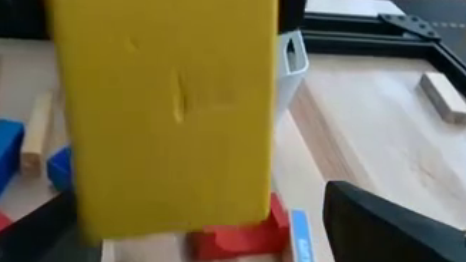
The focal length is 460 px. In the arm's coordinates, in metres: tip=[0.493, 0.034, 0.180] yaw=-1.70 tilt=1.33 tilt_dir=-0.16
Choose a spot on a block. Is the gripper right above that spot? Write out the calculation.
Block: at (157, 46)
Going straight down, the gripper lands at: (221, 198)
Error right in the image ≈ -0.018 m
Error up in the image ≈ -0.022 m, ignoring height (the point only appears above the landing spot because of the viewpoint)
Image right, in the arm's axes = (cos(yaw), sin(yaw)) = (cos(-1.70), sin(-1.70)) = (-0.129, -0.992)
Image up, in the arm's axes = (-sin(yaw), cos(yaw)) = (0.992, -0.129)
Move = error right × image right + error up × image up = -0.018 × (-0.129, -0.992) + (-0.022) × (0.992, -0.129) = (-0.020, 0.021) m
New position = tip + move = (0.493, 0.034) + (-0.020, 0.021) = (0.473, 0.055) m
Length of the move = √((-0.020)² + 0.021²) = 0.029 m
Lined up (within 0.02 m)? 0.029 ≥ 0.02, so no
